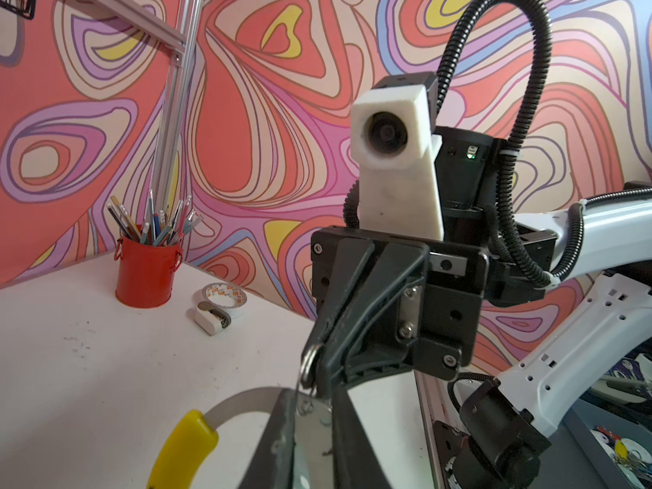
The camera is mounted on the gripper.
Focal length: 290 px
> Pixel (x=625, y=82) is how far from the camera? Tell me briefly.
The picture puts pixel (x=625, y=82) at a depth of 53.7 centimeters.
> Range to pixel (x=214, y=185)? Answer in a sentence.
From the look of it, pixel (x=214, y=185) is 71.9 centimeters from the camera.
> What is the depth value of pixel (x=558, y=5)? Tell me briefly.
The z-distance from the camera to pixel (x=558, y=5) is 52.7 centimeters.
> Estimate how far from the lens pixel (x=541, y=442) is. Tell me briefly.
The z-distance from the camera to pixel (x=541, y=442) is 36.0 centimeters.
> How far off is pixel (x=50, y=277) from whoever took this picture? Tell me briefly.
In camera coordinates, pixel (x=50, y=277) has a depth of 49.2 centimeters.
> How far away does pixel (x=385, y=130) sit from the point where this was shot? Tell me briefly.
The scene depth at pixel (x=385, y=130) is 14.2 centimeters.
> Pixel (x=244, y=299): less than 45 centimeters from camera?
no
